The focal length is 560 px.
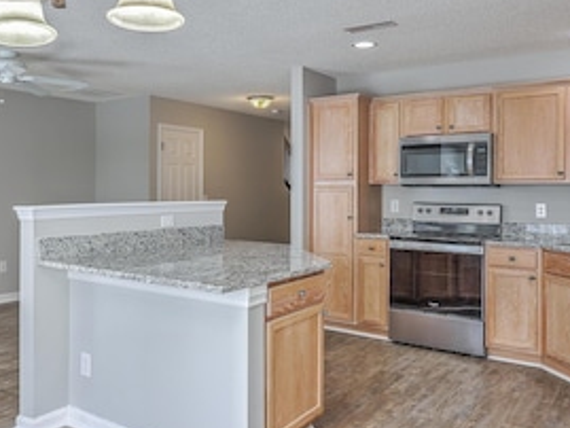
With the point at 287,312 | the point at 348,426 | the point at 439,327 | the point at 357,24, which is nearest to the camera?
the point at 287,312

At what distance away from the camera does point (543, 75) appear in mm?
4845

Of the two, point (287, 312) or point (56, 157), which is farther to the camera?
point (56, 157)

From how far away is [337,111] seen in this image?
5.22 meters

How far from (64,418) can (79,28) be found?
8.71 ft

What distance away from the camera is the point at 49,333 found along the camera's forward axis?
117 inches

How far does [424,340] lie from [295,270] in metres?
2.47

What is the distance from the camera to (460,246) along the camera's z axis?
179 inches

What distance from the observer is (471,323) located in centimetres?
457

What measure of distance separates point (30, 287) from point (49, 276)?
11cm

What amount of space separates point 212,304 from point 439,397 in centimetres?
191

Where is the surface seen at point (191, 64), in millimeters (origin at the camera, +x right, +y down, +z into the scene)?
(-892, -1398, 5125)

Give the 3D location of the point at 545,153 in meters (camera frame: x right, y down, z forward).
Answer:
(1.97, -0.47, 4.54)

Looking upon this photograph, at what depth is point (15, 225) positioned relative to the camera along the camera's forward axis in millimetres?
6145

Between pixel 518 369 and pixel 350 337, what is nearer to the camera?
pixel 518 369

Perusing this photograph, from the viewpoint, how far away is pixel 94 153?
23.9 feet

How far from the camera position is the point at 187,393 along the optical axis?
2602mm

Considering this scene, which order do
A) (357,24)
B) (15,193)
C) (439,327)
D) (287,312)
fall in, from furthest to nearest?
1. (15,193)
2. (439,327)
3. (357,24)
4. (287,312)

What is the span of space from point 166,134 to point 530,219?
4314mm

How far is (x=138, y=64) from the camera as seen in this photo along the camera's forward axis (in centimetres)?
511

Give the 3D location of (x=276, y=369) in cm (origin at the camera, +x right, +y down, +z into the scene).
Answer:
(-6, 72, 264)

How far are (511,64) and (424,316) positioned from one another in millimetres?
2257

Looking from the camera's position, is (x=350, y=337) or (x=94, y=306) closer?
(x=94, y=306)
